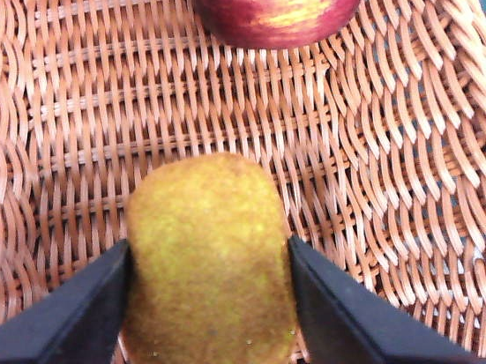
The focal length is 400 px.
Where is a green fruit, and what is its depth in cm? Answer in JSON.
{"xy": [213, 298], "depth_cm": 10.6}
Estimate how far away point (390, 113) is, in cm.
15.5
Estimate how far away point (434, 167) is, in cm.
14.4
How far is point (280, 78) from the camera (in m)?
0.18
